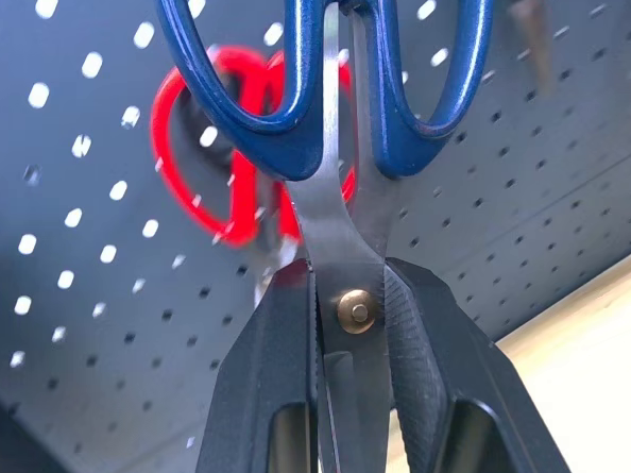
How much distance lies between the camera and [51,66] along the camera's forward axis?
156 mm

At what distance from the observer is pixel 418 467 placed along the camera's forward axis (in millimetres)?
71

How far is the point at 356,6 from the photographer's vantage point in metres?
0.087

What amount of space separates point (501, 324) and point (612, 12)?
0.216m

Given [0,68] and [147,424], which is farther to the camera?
[147,424]

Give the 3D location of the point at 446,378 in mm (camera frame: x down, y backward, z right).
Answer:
(21, -62, 20)

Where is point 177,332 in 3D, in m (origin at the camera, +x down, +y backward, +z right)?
(0.053, -0.232, -0.076)

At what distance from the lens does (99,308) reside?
0.210m

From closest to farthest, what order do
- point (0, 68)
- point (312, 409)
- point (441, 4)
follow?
point (312, 409)
point (0, 68)
point (441, 4)

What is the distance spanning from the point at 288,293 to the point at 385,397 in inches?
1.53

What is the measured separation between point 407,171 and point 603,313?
0.993 ft

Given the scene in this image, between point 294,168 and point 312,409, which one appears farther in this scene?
point 294,168

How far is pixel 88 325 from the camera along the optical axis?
213 millimetres

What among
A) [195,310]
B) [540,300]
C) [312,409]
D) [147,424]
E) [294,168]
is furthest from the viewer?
[540,300]

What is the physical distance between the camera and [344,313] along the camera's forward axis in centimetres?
9.3

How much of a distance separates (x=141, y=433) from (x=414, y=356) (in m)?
0.252

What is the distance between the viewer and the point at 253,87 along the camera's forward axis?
15.9 centimetres

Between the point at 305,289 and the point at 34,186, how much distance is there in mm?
150

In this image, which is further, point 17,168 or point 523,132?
point 523,132

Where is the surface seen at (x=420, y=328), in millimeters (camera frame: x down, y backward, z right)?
(16, -72, 18)

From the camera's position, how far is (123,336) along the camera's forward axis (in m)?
0.223

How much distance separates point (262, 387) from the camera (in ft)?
0.199

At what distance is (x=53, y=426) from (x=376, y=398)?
0.752ft
